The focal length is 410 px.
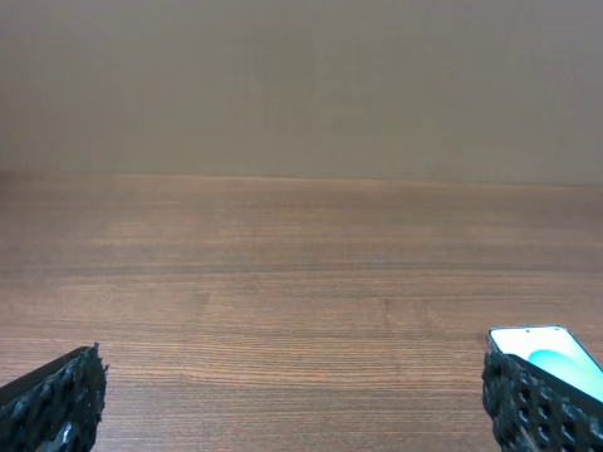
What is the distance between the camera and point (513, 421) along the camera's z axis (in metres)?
0.086

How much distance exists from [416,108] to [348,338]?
1.236ft

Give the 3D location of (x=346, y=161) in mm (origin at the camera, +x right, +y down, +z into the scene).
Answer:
(68, -99, 623)

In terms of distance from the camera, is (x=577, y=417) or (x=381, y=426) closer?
(x=577, y=417)

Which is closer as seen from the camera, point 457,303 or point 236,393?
point 236,393

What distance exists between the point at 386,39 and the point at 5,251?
0.523m

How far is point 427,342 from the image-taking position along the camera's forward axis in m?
0.340

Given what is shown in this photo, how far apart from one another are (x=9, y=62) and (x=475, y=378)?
68.0cm

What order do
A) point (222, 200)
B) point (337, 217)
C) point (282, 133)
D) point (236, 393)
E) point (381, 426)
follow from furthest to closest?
1. point (282, 133)
2. point (222, 200)
3. point (337, 217)
4. point (236, 393)
5. point (381, 426)

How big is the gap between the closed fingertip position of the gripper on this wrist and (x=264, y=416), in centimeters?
20.7

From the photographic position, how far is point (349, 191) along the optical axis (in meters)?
0.595

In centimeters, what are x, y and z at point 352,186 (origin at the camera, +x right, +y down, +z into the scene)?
(7.6, -5.9, 60.8)

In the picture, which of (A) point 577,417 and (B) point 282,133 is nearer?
(A) point 577,417

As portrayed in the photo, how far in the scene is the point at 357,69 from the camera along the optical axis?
555mm

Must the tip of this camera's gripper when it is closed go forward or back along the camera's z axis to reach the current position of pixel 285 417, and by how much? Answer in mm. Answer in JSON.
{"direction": "forward", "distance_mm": 181}

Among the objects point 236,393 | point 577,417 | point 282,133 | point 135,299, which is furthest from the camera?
point 282,133

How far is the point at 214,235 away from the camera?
1.582 feet

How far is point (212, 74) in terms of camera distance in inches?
22.03

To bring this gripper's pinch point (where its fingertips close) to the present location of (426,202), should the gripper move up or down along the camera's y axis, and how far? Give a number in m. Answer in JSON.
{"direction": "up", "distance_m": 0.066}

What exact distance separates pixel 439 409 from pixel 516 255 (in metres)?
0.247

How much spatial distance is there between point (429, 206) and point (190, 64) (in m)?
0.380

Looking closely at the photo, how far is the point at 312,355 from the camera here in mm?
325

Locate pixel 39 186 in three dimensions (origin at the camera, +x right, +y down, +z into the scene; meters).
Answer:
(-0.382, -0.058, 0.591)

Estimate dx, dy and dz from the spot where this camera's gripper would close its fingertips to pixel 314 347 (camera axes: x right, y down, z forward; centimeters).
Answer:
(1.2, 6.5, 23.8)

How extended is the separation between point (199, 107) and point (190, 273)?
0.276 metres

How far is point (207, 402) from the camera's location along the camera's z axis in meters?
0.285

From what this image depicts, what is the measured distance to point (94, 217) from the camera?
1.684 feet
